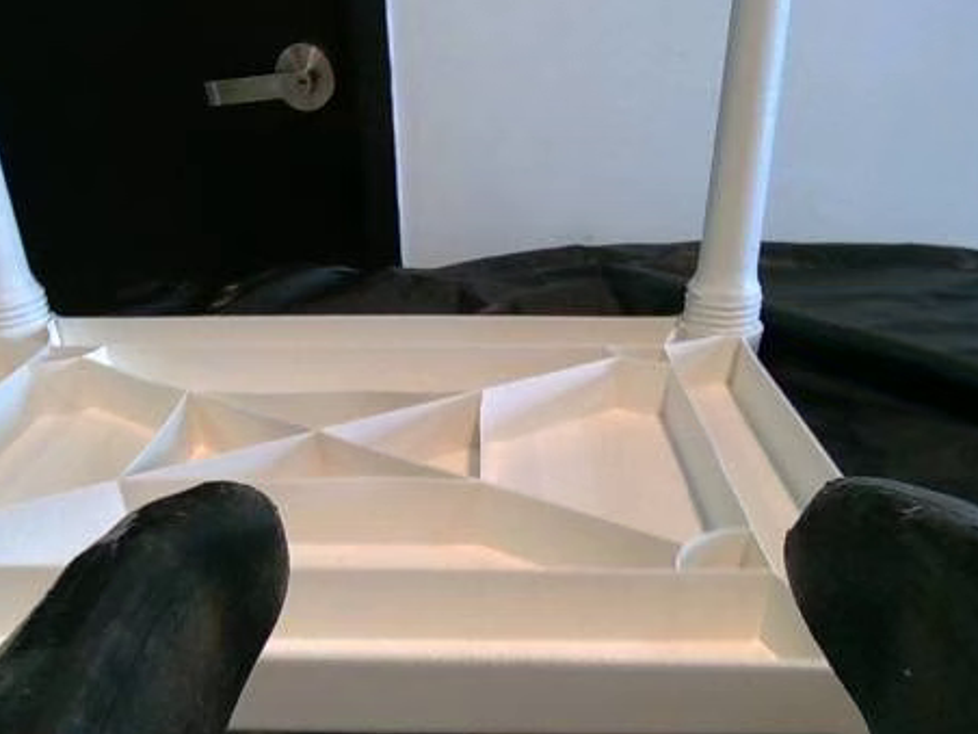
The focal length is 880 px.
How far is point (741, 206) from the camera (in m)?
0.51
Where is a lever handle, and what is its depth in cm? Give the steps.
Position in the image: (273, 79)
Opposite edges: (223, 77), (334, 77)
Apparent span = 334 - 223 = 111 px
True span ≈ 9.5 cm
Depth = focal length * true span / apparent span = 880 * 9.5 / 111 = 75.3 cm
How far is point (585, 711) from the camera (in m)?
0.28
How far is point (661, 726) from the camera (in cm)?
28.6
